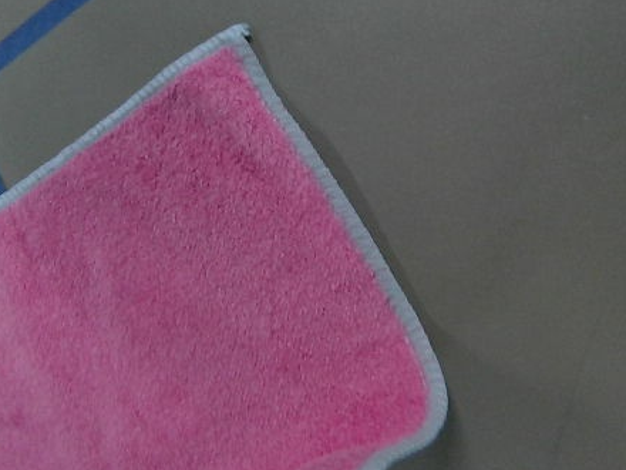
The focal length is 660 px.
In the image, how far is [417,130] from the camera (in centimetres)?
23.2

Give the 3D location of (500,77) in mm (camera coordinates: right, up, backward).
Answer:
(64, 54, -222)

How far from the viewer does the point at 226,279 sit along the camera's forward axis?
0.257m

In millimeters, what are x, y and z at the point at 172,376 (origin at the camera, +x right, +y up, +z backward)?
(-56, -57, -268)

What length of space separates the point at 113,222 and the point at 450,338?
0.141 meters

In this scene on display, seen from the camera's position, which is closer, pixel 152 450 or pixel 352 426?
pixel 352 426

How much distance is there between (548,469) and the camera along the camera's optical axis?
23.2 centimetres

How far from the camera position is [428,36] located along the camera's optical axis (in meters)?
0.227

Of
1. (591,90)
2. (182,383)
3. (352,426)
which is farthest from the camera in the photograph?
(182,383)

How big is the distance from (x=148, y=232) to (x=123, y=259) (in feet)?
0.054

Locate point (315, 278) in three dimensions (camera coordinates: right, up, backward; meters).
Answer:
(0.001, -0.016, -0.245)

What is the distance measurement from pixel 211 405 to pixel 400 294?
0.290ft

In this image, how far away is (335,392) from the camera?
0.807 feet

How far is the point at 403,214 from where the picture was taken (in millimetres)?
236

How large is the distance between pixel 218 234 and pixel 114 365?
0.238 feet

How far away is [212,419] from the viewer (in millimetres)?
263

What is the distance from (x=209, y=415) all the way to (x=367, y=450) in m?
0.067

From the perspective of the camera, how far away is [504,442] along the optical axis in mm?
235

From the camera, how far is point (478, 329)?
0.766 ft

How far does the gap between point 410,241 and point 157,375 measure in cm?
11.7

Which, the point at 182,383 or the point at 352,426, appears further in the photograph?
the point at 182,383

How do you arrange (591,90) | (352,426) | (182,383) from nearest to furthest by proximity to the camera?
(591,90)
(352,426)
(182,383)

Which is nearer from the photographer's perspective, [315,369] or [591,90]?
[591,90]
